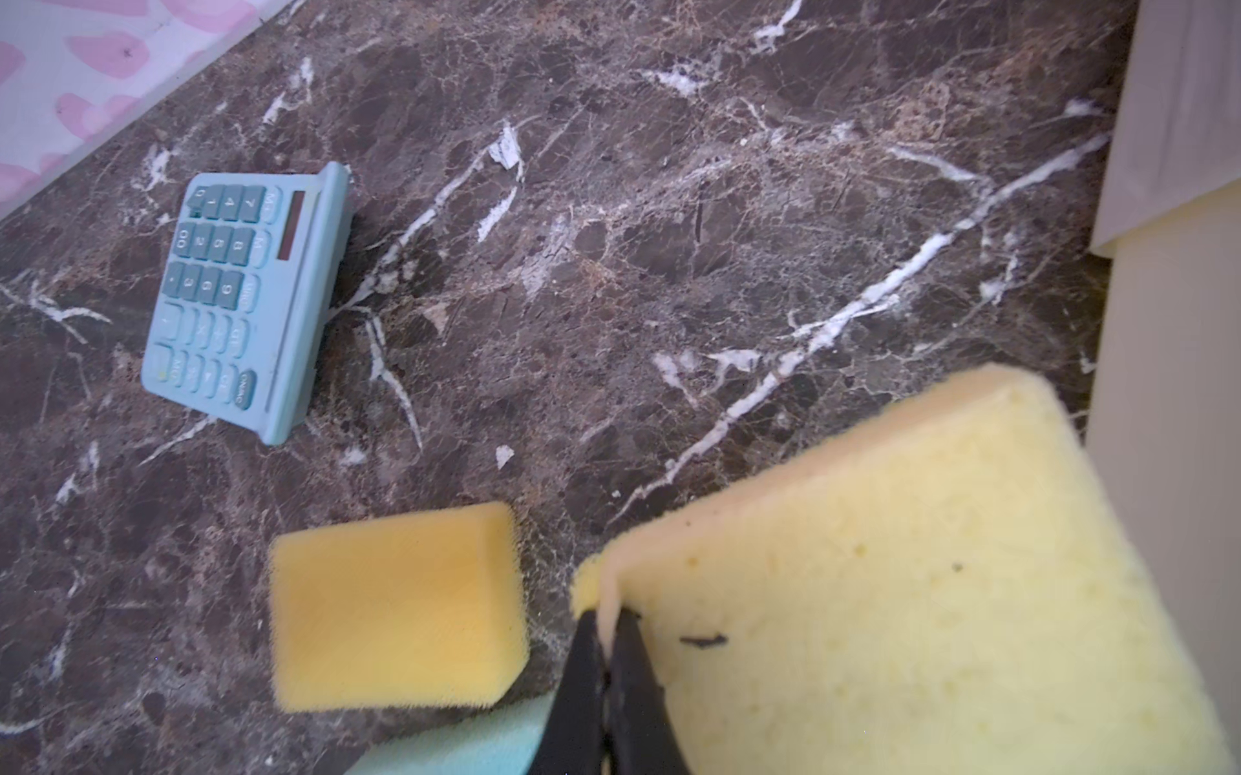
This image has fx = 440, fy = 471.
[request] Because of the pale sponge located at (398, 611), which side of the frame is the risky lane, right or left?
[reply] Left
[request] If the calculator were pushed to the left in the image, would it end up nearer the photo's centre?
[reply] No
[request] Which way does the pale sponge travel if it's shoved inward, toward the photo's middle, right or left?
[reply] Right
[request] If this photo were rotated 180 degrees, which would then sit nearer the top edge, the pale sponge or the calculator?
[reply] The pale sponge
